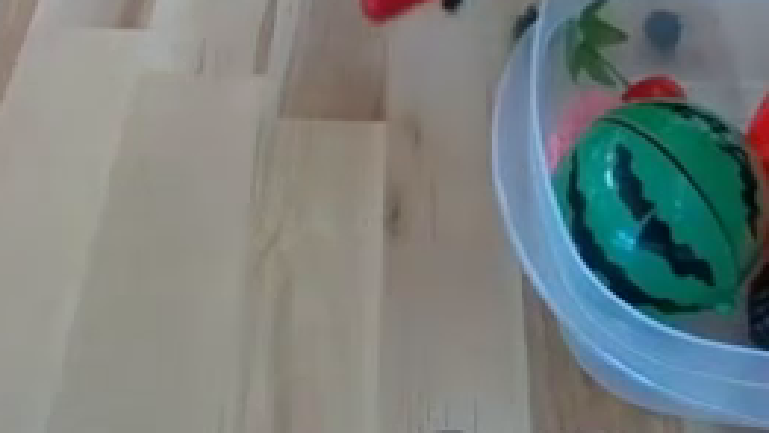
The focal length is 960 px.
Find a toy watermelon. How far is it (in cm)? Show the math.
Pixel: (658, 201)
Endpoints: (658, 101), (658, 316)
Span in pixels = 316 - 101 = 215 px
True span ~ 5.7 cm
Distance = focal length * true span / span in pixels = 960 * 5.7 / 215 = 25.5 cm
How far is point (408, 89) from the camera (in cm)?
34.4
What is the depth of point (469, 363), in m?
0.28
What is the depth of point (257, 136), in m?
0.33
